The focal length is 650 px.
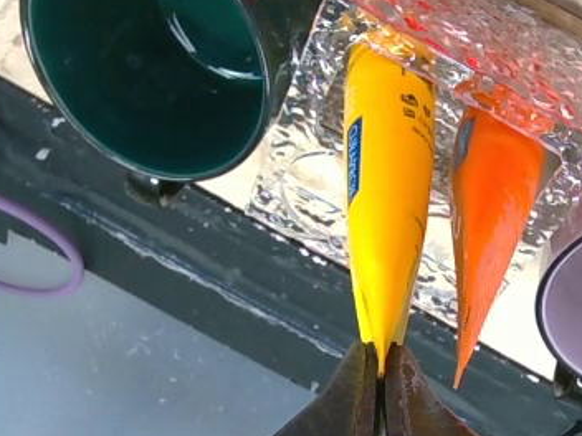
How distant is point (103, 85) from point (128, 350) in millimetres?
288

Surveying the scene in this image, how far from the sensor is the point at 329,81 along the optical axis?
0.211 m

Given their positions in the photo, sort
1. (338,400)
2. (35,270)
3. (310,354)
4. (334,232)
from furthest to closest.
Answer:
(35,270) > (310,354) > (334,232) > (338,400)

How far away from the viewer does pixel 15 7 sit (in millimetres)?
376

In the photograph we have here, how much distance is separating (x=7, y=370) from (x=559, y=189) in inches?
20.42

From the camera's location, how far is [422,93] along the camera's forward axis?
0.191 meters

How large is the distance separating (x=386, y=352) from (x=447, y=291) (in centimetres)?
12.4

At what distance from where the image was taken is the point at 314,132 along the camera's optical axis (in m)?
0.224

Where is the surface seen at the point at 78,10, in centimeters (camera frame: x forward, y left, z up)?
(25.2, 7.4, 7.3)

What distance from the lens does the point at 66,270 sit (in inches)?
18.68

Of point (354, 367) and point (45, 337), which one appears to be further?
point (45, 337)

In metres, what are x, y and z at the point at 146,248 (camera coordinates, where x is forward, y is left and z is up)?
(0.437, 0.092, -0.021)

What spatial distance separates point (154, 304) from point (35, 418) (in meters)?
0.234

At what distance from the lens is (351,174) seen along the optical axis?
16.9 cm

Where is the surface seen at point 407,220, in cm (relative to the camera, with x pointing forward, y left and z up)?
(15.6, -2.8, -0.1)

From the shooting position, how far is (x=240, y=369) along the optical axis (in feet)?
1.547

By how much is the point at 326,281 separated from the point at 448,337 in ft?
0.275

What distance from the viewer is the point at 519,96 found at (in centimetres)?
19.2

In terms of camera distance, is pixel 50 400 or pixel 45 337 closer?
pixel 45 337

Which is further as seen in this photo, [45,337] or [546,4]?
[45,337]

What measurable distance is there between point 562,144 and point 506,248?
0.042m

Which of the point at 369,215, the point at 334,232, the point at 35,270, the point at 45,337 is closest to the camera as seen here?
the point at 369,215

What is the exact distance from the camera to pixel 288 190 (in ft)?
0.798
